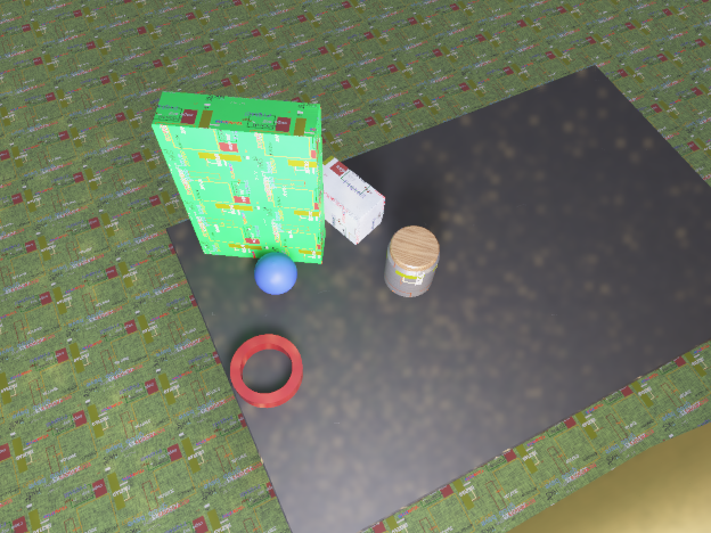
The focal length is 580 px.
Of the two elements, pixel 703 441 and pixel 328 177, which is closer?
pixel 328 177

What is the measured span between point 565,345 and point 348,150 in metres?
1.287

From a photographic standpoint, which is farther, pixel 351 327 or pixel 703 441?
pixel 703 441

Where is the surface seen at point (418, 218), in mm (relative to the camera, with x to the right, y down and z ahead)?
(109, -84, 1007)

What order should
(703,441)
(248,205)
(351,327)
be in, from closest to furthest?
(248,205) → (351,327) → (703,441)

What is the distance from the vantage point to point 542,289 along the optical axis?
0.948 metres

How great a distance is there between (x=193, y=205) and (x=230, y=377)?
0.253 meters

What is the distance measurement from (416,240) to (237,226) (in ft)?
0.882

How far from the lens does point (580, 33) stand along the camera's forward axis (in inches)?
91.99

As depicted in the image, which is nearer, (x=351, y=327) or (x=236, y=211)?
(x=236, y=211)

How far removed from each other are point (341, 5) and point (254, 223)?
181.6 centimetres

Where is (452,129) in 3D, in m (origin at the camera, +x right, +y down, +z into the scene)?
(0.184, -0.260, 1.103)

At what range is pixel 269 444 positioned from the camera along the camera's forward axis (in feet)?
2.695

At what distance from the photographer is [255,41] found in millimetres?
2265

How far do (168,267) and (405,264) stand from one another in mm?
1144

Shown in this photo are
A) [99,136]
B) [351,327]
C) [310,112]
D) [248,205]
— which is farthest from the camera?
[99,136]

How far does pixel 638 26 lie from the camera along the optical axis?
2.365 metres

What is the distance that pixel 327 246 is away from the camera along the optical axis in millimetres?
975

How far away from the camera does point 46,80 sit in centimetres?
214.1

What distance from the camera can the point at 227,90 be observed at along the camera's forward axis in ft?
7.026

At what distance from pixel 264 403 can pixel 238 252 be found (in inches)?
10.13

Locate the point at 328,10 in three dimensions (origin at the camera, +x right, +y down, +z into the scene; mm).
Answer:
(-108, -1034, 2360)

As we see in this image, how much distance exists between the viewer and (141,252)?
1815 mm
